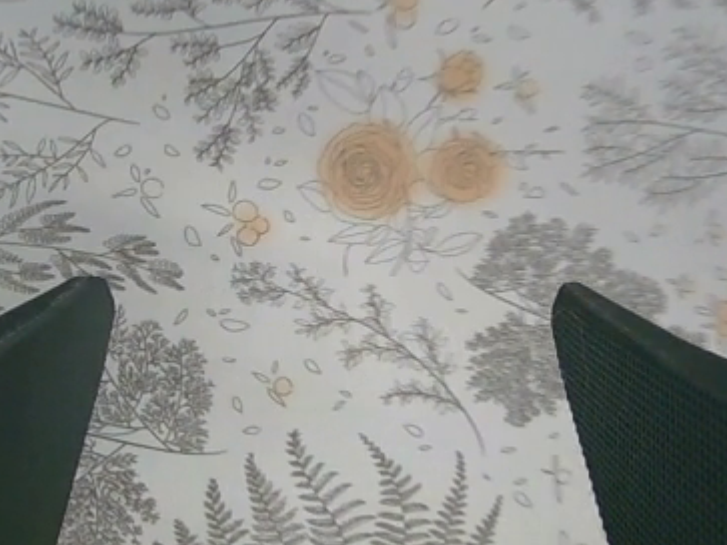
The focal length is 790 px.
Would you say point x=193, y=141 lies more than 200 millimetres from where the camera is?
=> yes
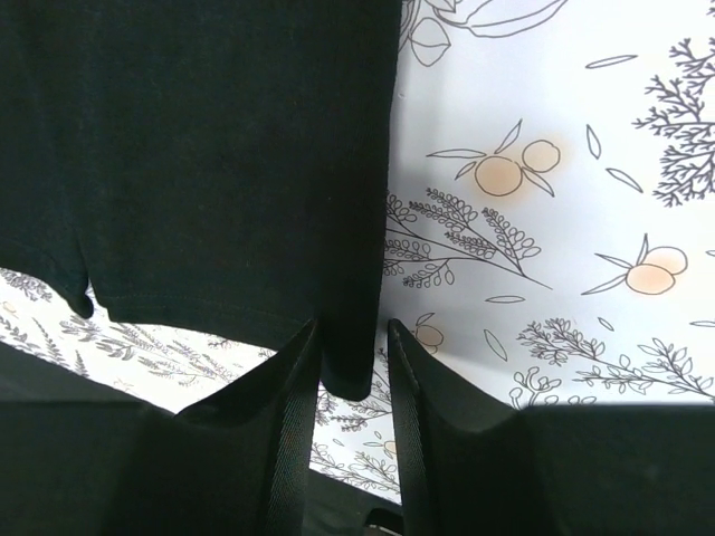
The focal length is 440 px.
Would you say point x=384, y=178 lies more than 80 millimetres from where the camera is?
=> yes
